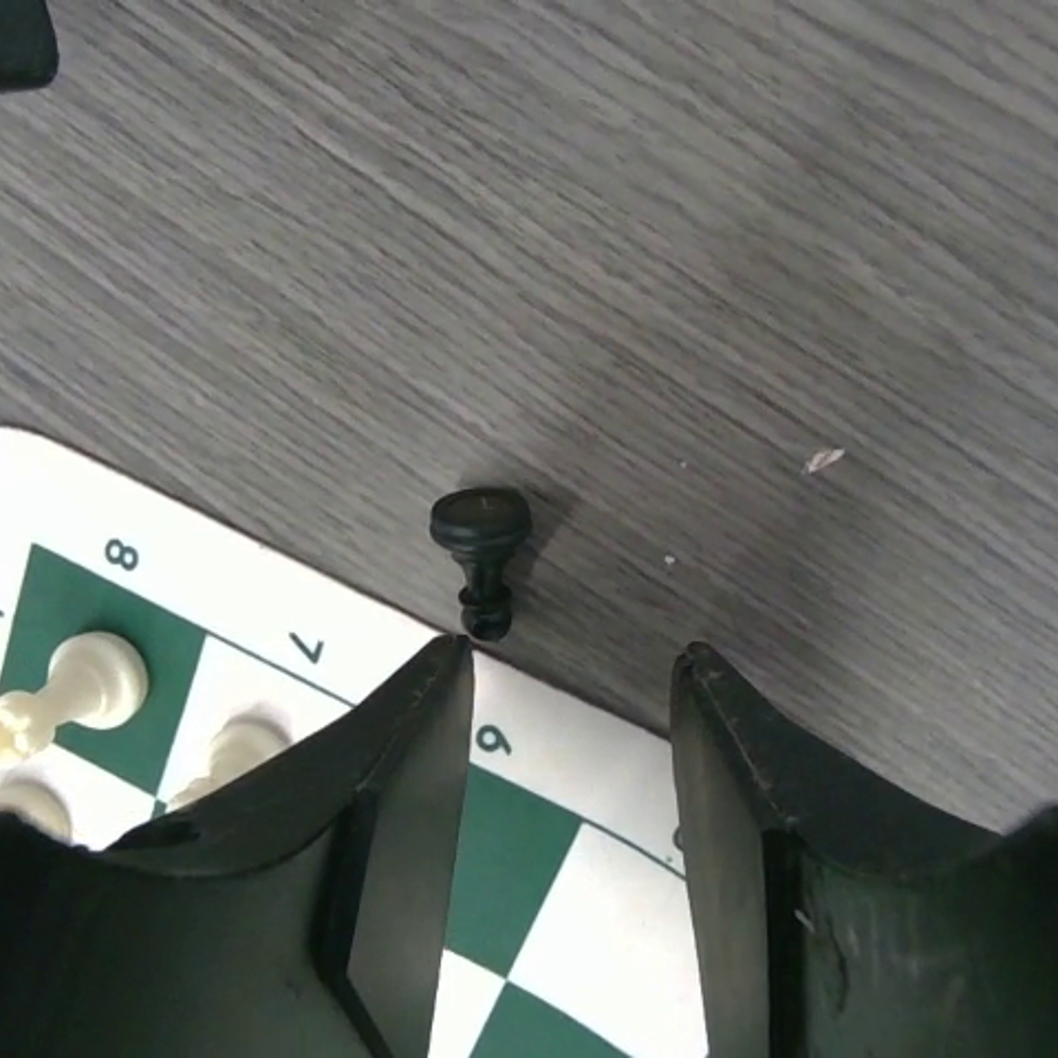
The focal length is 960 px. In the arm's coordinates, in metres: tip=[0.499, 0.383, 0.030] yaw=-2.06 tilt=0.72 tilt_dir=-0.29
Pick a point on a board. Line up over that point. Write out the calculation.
Board: at (67, 552)
Spot straight below the gripper: (573, 641)
Gap right in the picture: about -0.093 m
Gap up in the picture: about 0.011 m
Picture right, in the arm's axes = (cos(yaw), sin(yaw)) = (cos(-2.06), sin(-2.06)) = (-0.470, -0.883)
Picture up, in the arm's axes = (-sin(yaw), cos(yaw)) = (0.883, -0.470)
Move = gap right * picture right + gap up * picture up = -0.093 * (-0.470, -0.883) + 0.011 * (0.883, -0.470) = (0.053, 0.077) m
New position = tip + move = (0.499, 0.383) + (0.053, 0.077) = (0.552, 0.460) m
Length of the move = sqrt(0.053^2 + 0.077^2) = 0.093 m
Lined up to begin with (within 0.02 m)? 0.093 >= 0.02, so no
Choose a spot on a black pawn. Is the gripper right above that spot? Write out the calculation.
Black pawn: at (481, 516)
Spot straight below the gripper: (573, 641)
Gap right in the picture: about -0.013 m
Gap up in the picture: about 0.022 m
Picture right, in the arm's axes = (cos(yaw), sin(yaw)) = (cos(-2.06), sin(-2.06)) = (-0.470, -0.883)
Picture up, in the arm's axes = (-sin(yaw), cos(yaw)) = (0.883, -0.470)
Move = gap right * picture right + gap up * picture up = -0.013 * (-0.470, -0.883) + 0.022 * (0.883, -0.470) = (0.026, 0.001) m
New position = tip + move = (0.499, 0.383) + (0.026, 0.001) = (0.525, 0.384) m
Length of the move = sqrt(0.026^2 + 0.001^2) = 0.026 m
Lined up (within 0.02 m)? 0.026 >= 0.02, so no
